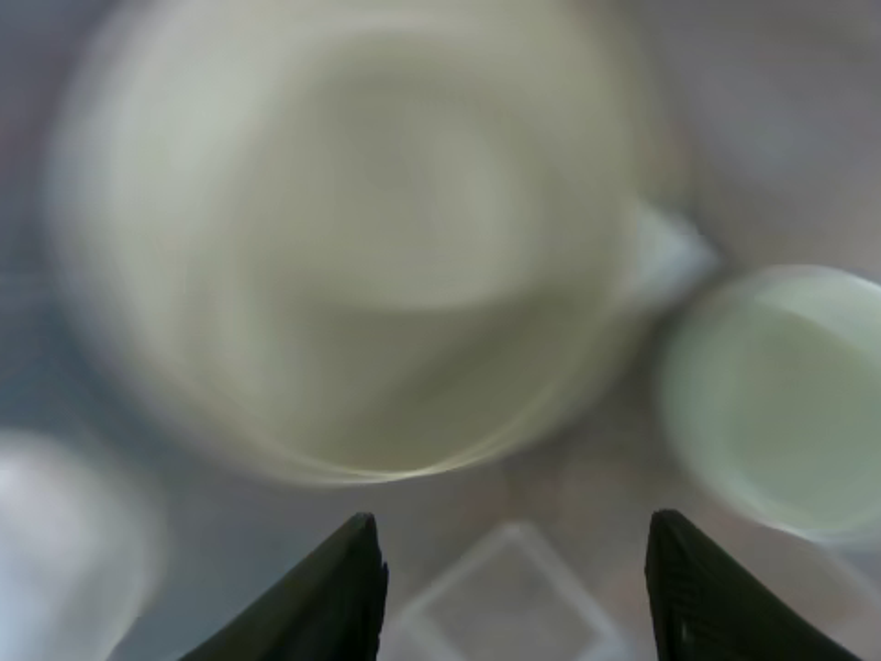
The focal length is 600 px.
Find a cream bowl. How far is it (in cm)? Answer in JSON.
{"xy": [356, 241], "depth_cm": 26.4}
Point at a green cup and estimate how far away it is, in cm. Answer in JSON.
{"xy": [814, 404], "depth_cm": 28.0}
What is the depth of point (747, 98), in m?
0.28
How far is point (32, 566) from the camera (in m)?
0.29
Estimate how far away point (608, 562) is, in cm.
28.5
